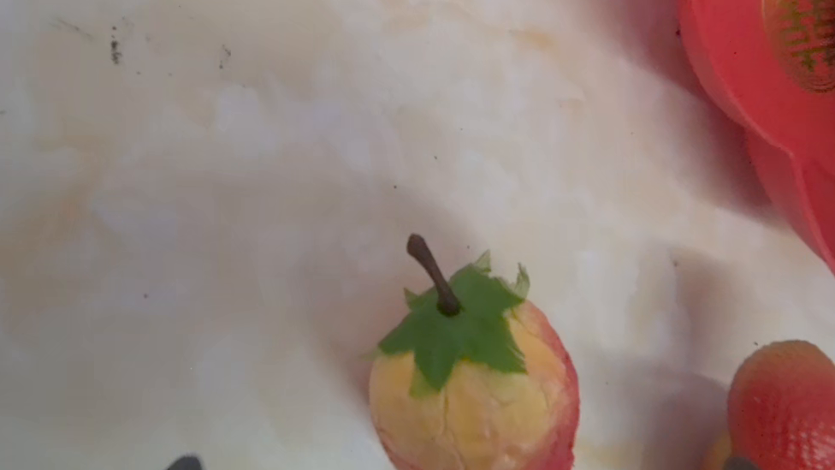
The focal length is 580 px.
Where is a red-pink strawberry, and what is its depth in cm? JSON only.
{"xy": [474, 413], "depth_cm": 12.7}
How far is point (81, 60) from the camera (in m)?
0.148
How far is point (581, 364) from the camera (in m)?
0.193
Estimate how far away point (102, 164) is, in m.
0.146
